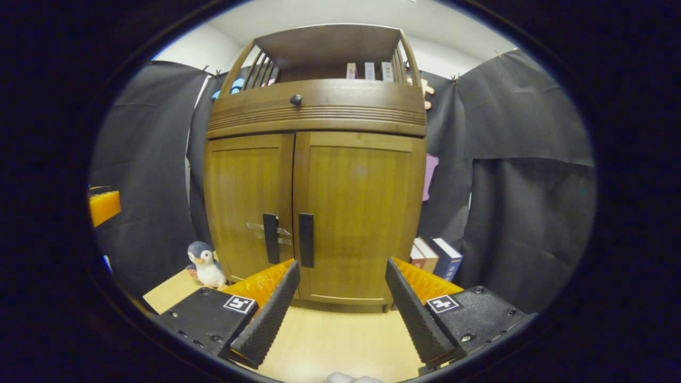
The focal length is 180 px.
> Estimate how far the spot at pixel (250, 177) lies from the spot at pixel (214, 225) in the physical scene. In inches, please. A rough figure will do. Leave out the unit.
8
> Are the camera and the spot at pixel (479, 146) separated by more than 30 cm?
yep
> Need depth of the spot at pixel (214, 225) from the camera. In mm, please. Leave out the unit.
383
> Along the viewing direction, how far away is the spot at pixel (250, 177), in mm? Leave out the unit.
352
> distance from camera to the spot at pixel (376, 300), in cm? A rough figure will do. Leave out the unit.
41
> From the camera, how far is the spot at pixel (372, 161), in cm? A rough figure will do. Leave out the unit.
33
